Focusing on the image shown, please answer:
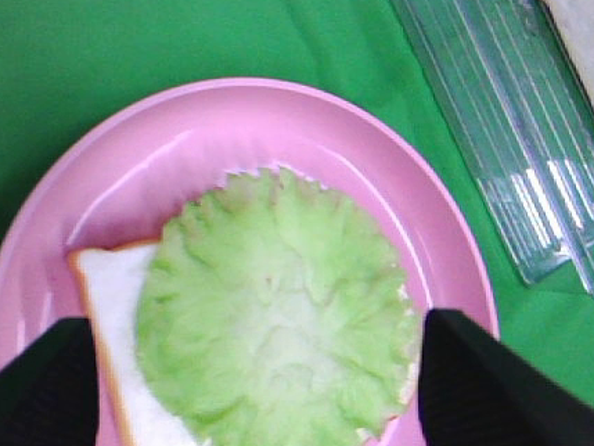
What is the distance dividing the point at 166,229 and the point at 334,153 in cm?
9.0

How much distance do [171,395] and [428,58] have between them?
8.33 inches

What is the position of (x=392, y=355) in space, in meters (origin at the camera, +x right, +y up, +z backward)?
(0.038, -0.053, -0.285)

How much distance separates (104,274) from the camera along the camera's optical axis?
23.7cm

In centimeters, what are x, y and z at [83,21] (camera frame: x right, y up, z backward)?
(-8.7, 8.2, -27.0)

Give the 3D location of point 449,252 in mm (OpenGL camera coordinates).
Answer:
(68, -13, -311)

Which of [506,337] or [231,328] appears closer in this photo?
[231,328]

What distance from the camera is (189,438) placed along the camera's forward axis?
24.5cm

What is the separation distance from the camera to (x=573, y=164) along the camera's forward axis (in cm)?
38.8

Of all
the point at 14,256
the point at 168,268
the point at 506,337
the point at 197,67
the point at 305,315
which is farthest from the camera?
the point at 506,337

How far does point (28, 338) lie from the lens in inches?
9.23

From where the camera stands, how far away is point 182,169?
0.273 meters

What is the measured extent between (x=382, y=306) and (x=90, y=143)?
0.133 m

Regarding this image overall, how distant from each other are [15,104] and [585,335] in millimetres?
303

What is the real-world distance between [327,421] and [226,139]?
119 mm

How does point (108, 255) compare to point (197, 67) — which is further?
point (197, 67)

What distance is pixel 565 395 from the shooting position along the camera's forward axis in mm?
93

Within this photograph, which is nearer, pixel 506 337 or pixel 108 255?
pixel 108 255

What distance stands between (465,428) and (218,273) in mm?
160

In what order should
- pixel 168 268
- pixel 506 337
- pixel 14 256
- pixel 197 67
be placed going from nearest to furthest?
pixel 14 256, pixel 168 268, pixel 197 67, pixel 506 337

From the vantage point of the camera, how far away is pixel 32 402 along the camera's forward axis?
0.291 ft

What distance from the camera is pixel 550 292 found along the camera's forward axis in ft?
1.206

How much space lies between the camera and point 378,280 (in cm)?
28.4
